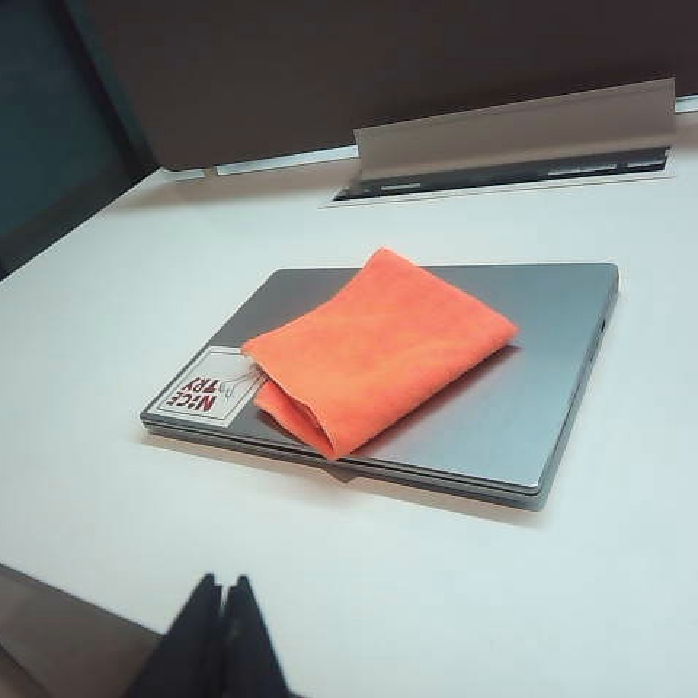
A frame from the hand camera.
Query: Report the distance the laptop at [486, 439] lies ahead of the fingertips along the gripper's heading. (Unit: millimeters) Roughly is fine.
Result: 248 millimeters.
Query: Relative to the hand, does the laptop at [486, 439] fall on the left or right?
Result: I'm going with right.
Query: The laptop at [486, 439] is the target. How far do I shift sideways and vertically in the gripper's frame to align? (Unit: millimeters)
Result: Shift 121 millimeters to the right and 172 millimeters down.
